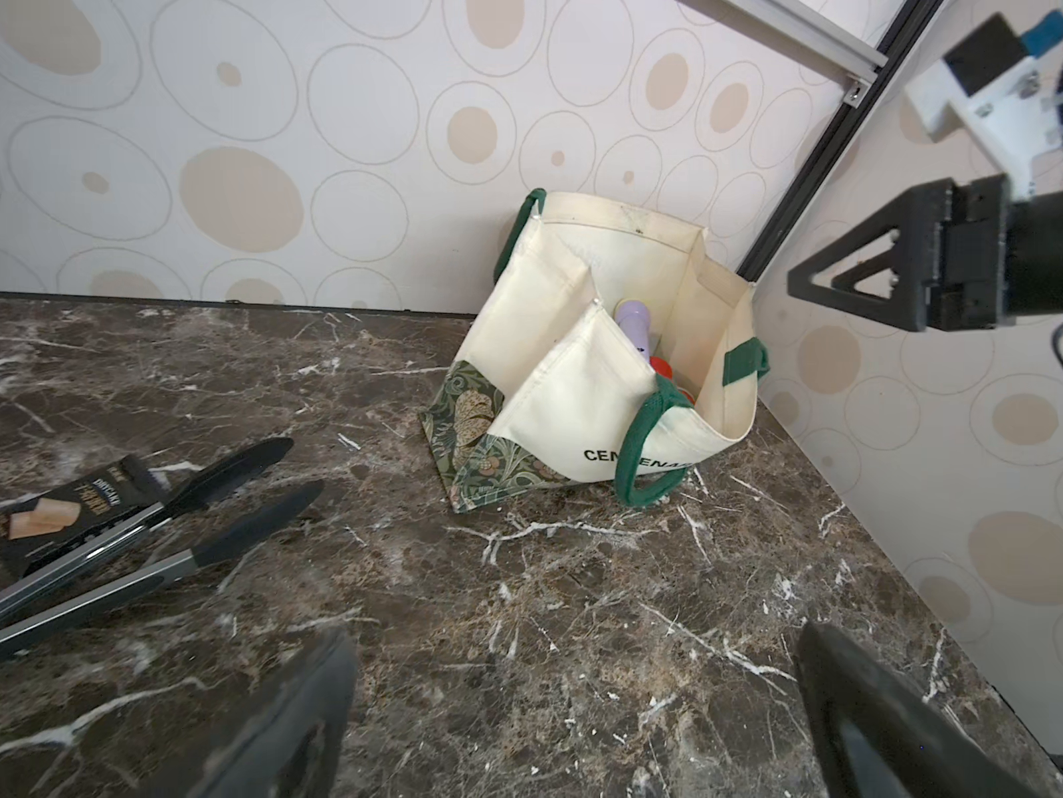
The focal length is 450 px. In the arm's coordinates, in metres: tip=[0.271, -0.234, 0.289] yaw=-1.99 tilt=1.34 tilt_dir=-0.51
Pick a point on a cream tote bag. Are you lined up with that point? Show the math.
Cream tote bag: pixel (552, 408)
Going straight down, the gripper lands: below the picture
Offset right in the picture ≈ 0.033 m
Offset up in the picture ≈ 0.227 m
Picture right, in the arm's axes = (cos(yaw), sin(yaw)) = (cos(-1.99), sin(-1.99)) = (-0.407, -0.913)
Picture up, in the arm's axes = (-sin(yaw), cos(yaw)) = (0.913, -0.407)
Move = offset right × picture right + offset up × picture up = 0.033 × (-0.407, -0.913) + 0.227 × (0.913, -0.407) = (0.194, -0.123) m
Target = tip + move = (0.271, -0.234) + (0.194, -0.123) = (0.465, -0.357) m
Length of the move = √(0.194² + (-0.123)²) = 0.230 m
Lined up (within 0.02 m)? 0.230 ≥ 0.02, so no
